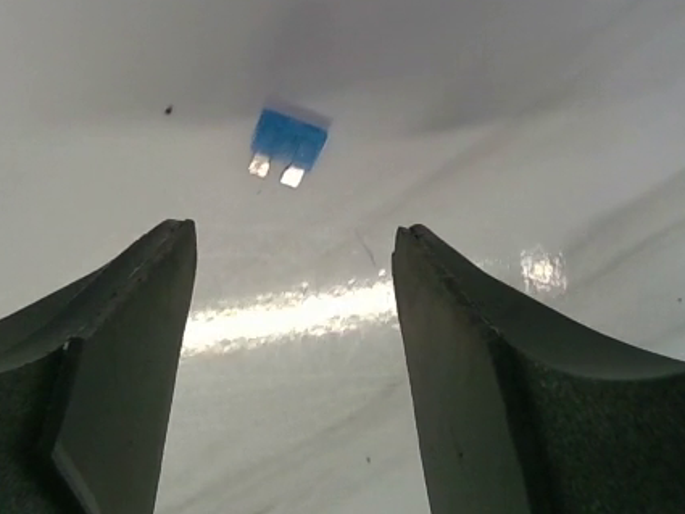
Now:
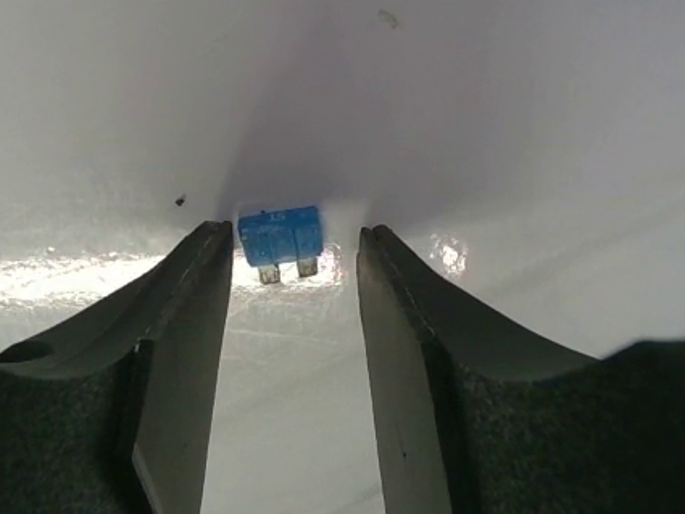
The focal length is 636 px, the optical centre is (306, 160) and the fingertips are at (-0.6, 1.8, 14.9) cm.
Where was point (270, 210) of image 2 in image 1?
[276, 114]
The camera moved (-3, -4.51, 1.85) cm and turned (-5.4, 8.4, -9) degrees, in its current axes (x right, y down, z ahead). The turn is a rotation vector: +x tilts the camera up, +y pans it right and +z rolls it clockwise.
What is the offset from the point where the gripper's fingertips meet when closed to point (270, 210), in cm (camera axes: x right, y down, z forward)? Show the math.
In image 1: (276, 114)
Lens distortion: small
Without the rotation = (276, 114) rotated by (5.4, -8.4, 9) degrees = (193, 40)
Parallax in y = 40 - 210 = -170 px
Pixels from centre = 40 - 160 = -120 px
Depth = (focal length * move down - pixels from centre * move ahead) / parallax = (636 * (-4.51) - (-120) * 1.85) / (-170) = (-2868.36 - (-222)) / (-170) = -2646.36 / (-170) = 15.6 cm
Right of the camera = (x - centre x) * depth / focal length = (270 - 306) * 15.6 / 636 = -0.9 cm
Down from the camera = (y - centre y) * depth / focal length = (210 - 160) * 15.6 / 636 = 1.2 cm
From the fingertips = (right, down, depth) - fingertips = (-0.9, 1.2, 15.6) - (-0.6, 1.8, 14.9) = (-0.3, -0.6, 0.7) cm
Between the fingers? maybe
